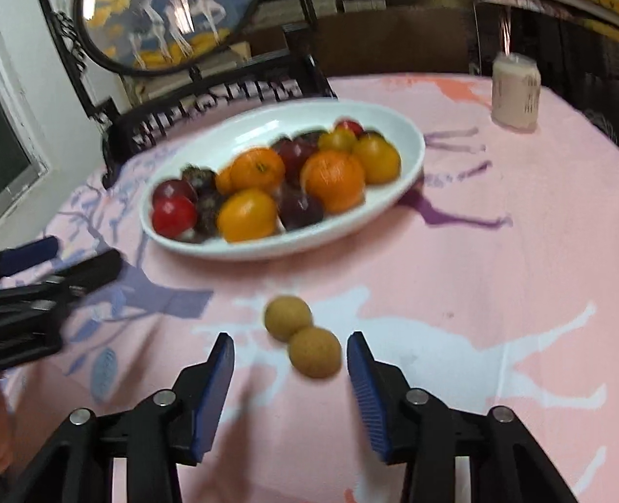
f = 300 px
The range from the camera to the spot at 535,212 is 18cm.
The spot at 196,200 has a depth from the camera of 22cm.
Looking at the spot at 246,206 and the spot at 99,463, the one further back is the spot at 246,206.
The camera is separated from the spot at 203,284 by 20cm.
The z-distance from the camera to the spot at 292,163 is 22cm.
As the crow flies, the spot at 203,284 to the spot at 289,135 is 21cm.
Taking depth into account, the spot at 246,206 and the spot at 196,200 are 6cm apart.
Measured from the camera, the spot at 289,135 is 33cm away.
